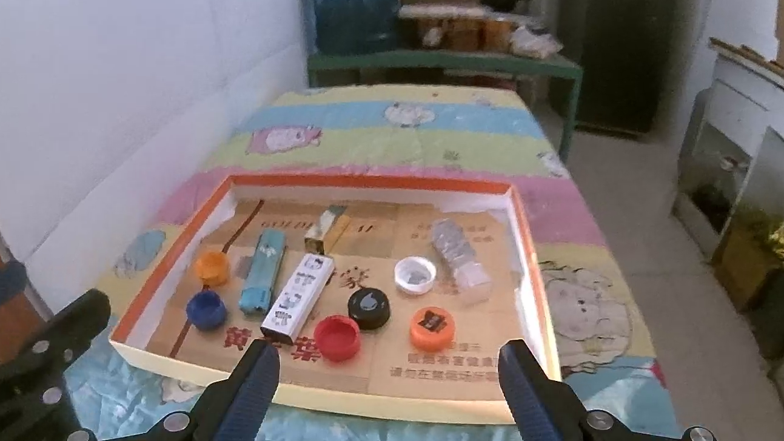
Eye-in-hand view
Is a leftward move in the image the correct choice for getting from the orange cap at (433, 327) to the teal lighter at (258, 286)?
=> yes
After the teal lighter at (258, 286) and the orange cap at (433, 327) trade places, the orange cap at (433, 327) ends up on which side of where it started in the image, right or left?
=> left
